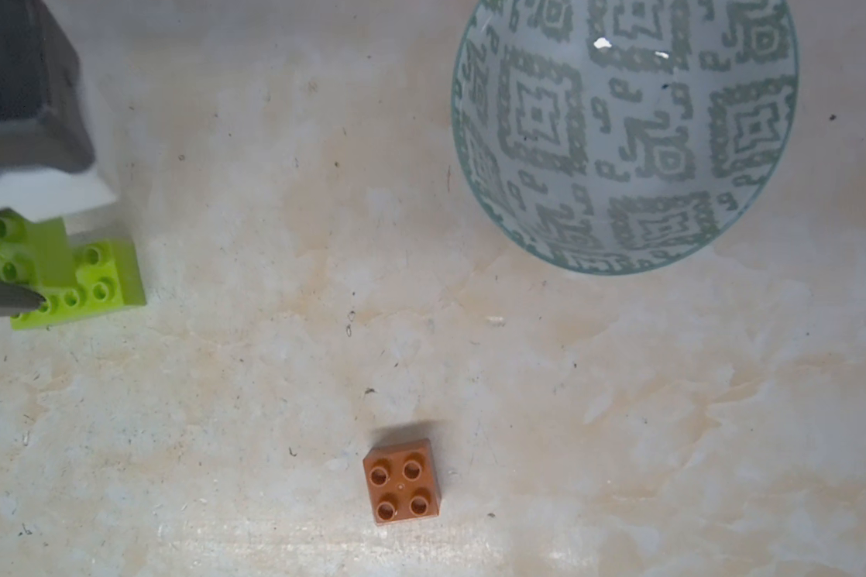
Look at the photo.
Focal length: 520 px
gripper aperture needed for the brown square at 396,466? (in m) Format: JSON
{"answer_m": 0.032}

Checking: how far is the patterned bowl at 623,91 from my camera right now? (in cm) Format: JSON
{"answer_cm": 21.4}

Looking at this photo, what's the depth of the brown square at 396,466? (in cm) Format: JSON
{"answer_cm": 24.5}

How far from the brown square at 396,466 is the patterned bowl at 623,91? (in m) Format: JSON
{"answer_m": 0.179}

